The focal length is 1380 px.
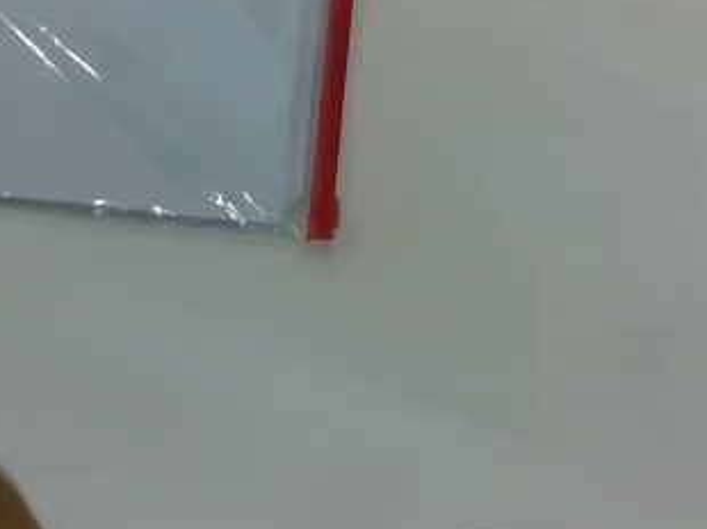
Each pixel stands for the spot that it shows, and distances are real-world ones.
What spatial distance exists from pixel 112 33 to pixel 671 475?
260 mm

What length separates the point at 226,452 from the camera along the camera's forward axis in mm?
465

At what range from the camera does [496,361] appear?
48.7 centimetres

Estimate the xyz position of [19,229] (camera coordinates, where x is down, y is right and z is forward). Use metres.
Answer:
(-0.013, -0.120, 0.493)

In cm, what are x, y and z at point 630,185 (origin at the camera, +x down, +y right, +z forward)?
(-2.9, 10.2, 52.1)

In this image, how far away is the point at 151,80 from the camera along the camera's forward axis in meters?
0.521

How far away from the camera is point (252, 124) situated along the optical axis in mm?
518

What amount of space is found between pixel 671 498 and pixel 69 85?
0.857 ft

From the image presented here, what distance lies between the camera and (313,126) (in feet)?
1.704

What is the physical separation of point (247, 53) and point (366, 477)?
0.172 metres

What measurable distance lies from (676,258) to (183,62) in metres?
0.196

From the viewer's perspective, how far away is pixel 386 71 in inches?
20.96

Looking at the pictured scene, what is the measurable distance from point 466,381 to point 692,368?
79 millimetres

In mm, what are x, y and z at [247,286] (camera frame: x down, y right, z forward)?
(8, -38, 491)

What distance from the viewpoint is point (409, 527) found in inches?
18.10

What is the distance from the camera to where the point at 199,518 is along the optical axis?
0.455 meters

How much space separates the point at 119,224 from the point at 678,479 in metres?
0.212

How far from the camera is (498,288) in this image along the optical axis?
49.9 cm
